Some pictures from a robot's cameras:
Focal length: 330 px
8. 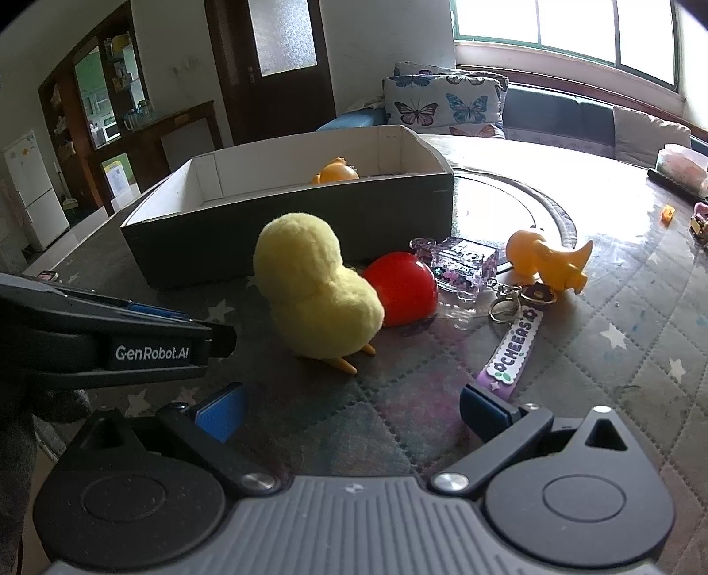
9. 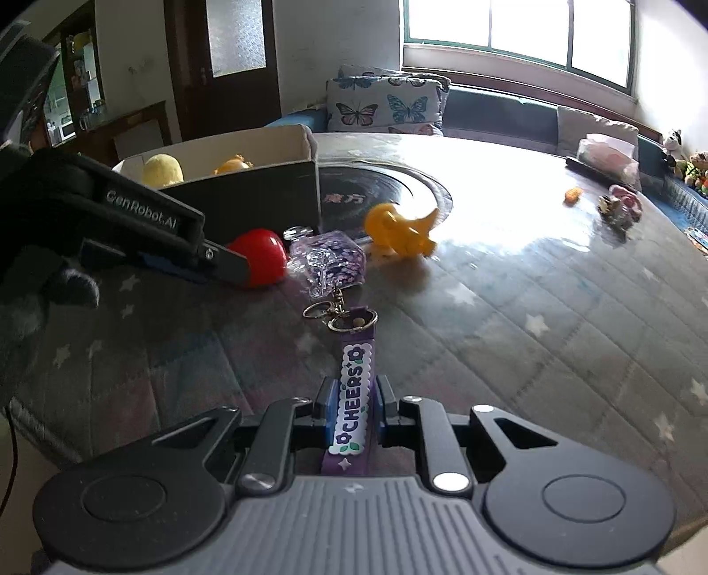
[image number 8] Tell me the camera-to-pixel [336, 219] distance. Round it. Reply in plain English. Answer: The distance between the lens and pixel [336, 219] is 24 centimetres.
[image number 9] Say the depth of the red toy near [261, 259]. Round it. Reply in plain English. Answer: The distance between the lens and the red toy near [261, 259] is 24 centimetres.
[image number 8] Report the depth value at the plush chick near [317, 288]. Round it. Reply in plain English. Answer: The plush chick near [317, 288] has a depth from the camera of 16 centimetres.
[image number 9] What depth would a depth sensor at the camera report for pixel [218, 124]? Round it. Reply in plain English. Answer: The estimated depth of pixel [218, 124] from the camera is 214 centimetres.
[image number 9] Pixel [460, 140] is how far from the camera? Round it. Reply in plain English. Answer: Along the camera's viewing axis, pixel [460, 140] is 59 centimetres out.
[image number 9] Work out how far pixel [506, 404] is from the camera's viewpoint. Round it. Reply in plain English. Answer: The distance from the camera to pixel [506, 404] is 16 centimetres.
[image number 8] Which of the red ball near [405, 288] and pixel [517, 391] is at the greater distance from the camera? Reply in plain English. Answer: Of the red ball near [405, 288] and pixel [517, 391], the more remote from the camera is the red ball near [405, 288].
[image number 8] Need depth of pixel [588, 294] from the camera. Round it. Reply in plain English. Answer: Looking through the camera, pixel [588, 294] is about 21 centimetres away.
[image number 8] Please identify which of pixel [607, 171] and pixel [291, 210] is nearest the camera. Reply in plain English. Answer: Checking pixel [607, 171] against pixel [291, 210], the one with less depth is pixel [291, 210].
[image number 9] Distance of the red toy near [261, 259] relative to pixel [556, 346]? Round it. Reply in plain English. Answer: distance from pixel [556, 346] to the red toy near [261, 259] is roughly 22 centimetres
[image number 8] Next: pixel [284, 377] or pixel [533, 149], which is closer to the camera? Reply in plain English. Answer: Out of pixel [284, 377] and pixel [533, 149], closest to the camera is pixel [284, 377].
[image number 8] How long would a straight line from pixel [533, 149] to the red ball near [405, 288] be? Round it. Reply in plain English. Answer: The real-world distance between pixel [533, 149] and the red ball near [405, 288] is approximately 50 centimetres.
